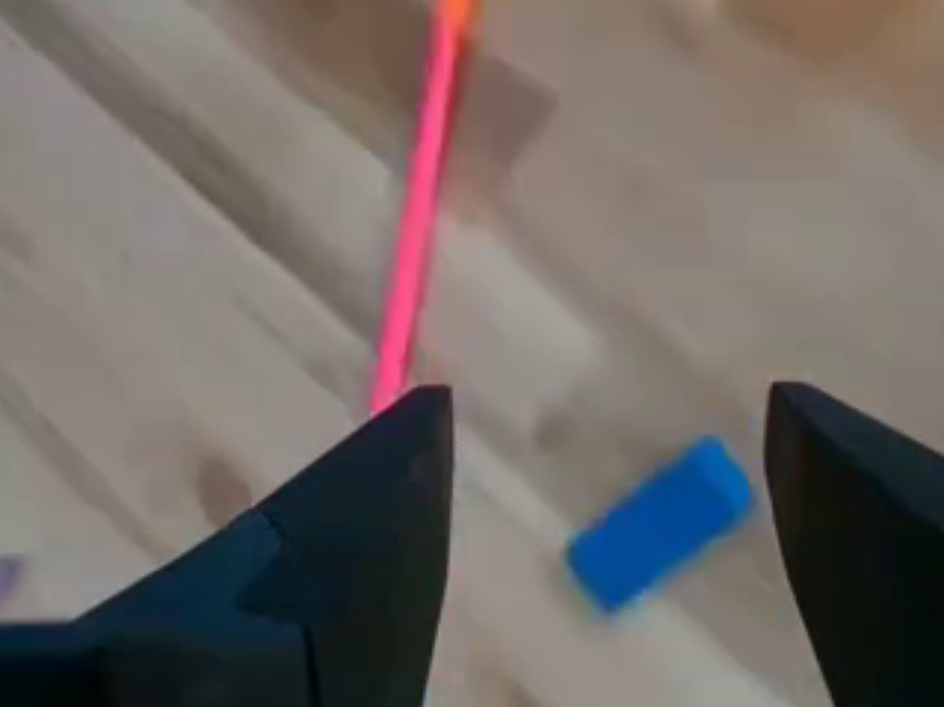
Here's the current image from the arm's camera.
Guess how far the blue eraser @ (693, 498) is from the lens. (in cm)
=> 24.6 centimetres.
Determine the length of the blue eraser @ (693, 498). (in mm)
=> Somewhere around 51 millimetres.
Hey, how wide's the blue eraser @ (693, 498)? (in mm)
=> Best guess: 21 millimetres.
